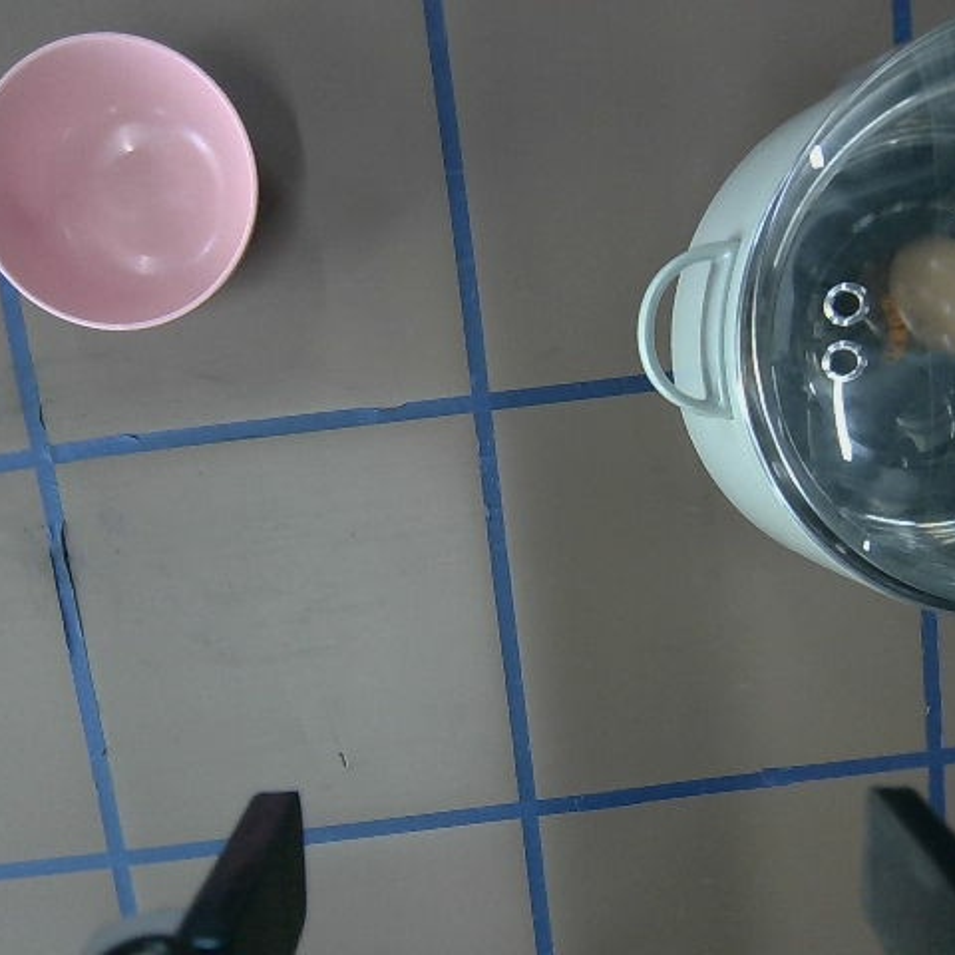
The left-right offset of the egg near (946, 289) with respect to the end effector is 18.8 cm to the right.
The forward offset of the egg near (946, 289) from the gripper's fingertips along the tool axis is 27.2 cm.
According to the wrist camera, the egg near (946, 289) sits relative to the claw's center line at 11.7 cm up.
